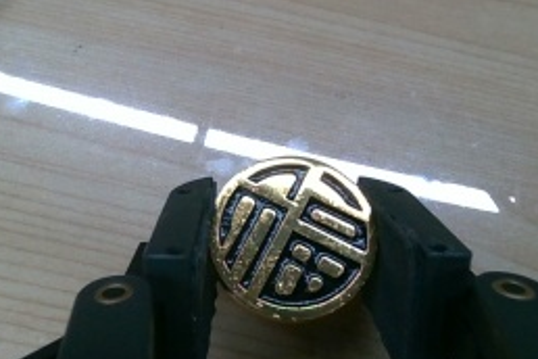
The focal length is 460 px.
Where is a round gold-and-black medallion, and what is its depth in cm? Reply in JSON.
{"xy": [292, 238], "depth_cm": 8.5}
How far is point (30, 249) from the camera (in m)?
0.12
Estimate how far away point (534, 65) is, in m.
0.13
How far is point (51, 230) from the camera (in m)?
0.12
